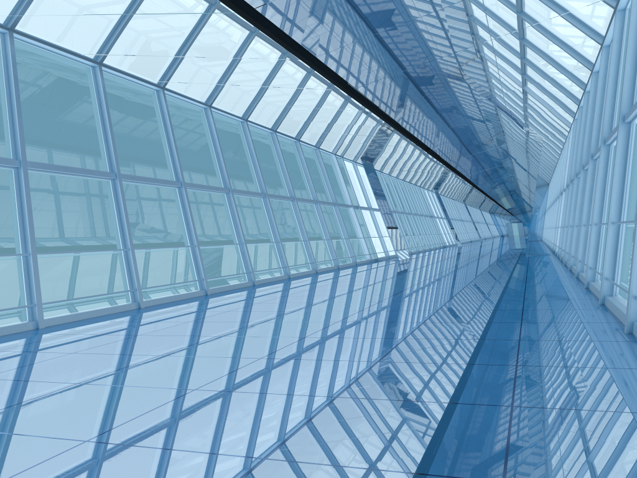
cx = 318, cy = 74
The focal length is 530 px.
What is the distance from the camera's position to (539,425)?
256cm

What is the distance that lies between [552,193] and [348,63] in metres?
14.9

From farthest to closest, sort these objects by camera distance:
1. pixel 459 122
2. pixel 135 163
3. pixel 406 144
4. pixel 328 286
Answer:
1. pixel 135 163
2. pixel 406 144
3. pixel 459 122
4. pixel 328 286

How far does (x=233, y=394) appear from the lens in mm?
3375

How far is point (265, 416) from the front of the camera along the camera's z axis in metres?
2.90

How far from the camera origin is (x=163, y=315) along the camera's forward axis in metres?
7.61

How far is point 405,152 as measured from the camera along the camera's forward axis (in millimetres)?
18669

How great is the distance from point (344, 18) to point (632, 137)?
37.2m

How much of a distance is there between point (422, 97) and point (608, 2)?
4.02m

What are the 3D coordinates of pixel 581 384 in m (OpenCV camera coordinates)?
(1.59, 1.87, 3.18)

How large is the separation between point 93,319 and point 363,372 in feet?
17.6

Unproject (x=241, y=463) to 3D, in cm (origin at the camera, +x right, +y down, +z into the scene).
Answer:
(-33, 169, 229)

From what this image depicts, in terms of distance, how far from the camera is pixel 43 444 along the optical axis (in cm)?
266

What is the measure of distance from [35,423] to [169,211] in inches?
1582

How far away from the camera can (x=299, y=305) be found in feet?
26.0

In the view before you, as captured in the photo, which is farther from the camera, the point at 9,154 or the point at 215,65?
the point at 9,154

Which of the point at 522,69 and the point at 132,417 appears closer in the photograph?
the point at 132,417

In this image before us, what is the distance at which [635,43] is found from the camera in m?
7.03

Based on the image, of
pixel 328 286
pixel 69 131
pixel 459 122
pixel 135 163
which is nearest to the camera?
pixel 328 286

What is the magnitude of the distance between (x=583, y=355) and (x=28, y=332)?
6.34 metres

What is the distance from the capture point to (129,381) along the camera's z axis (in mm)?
3857

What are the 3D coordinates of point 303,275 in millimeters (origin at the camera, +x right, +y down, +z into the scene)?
(-414, 5685, 14933)

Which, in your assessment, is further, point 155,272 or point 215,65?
point 155,272
